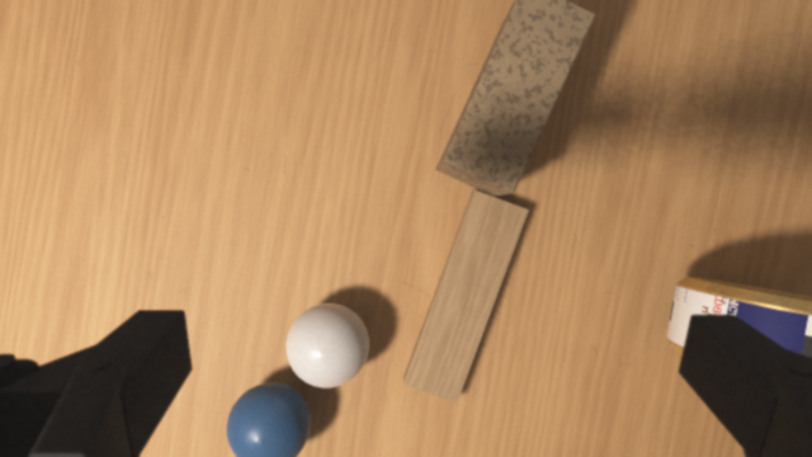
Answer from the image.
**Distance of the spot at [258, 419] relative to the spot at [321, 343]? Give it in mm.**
approximately 46mm

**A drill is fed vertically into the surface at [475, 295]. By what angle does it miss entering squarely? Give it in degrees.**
approximately 0 degrees

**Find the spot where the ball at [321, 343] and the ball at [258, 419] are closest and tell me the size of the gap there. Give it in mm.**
approximately 9mm

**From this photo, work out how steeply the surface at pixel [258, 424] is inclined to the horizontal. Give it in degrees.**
approximately 23 degrees

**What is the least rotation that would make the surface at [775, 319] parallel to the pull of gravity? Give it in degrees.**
approximately 53 degrees

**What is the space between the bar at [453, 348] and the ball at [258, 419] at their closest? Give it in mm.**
approximately 48mm

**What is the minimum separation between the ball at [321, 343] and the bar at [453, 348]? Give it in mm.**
approximately 23mm

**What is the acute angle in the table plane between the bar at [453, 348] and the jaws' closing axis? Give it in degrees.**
approximately 71 degrees

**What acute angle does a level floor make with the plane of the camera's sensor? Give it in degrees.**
approximately 2 degrees

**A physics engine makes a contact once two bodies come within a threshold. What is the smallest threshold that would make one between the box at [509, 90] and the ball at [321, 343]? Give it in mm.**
approximately 81mm

